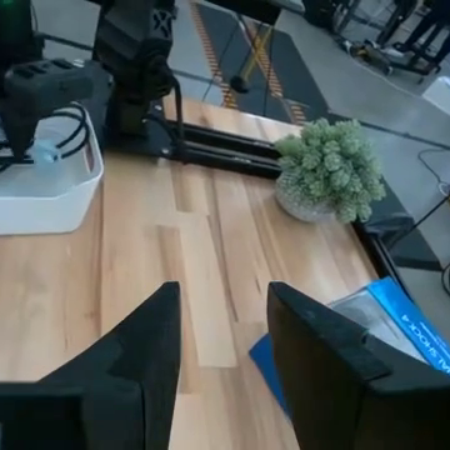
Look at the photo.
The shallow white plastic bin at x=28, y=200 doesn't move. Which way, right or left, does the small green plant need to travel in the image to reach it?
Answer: left
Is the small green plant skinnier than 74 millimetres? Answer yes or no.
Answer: no
